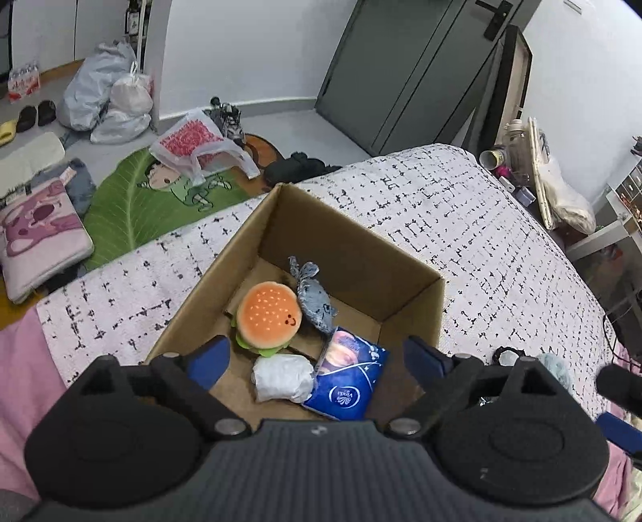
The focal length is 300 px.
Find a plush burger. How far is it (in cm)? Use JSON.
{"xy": [268, 315], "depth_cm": 21.8}
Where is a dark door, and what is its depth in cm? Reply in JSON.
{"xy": [401, 68], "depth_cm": 110.3}
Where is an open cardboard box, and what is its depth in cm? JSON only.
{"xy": [353, 237], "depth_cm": 23.5}
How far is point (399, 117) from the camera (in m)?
1.24
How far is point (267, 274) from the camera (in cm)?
27.6
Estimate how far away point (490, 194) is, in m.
0.57
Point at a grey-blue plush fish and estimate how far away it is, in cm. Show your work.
Pixel: (315, 299)
Opposite edges: (300, 265), (329, 336)
Span in the image = √((329 − 300)² + (336 − 265)²) = 77 px
Real span ≈ 6.3 cm
Depth = focal length × real span / span in the image = 300 × 6.3 / 77 = 24.5 cm
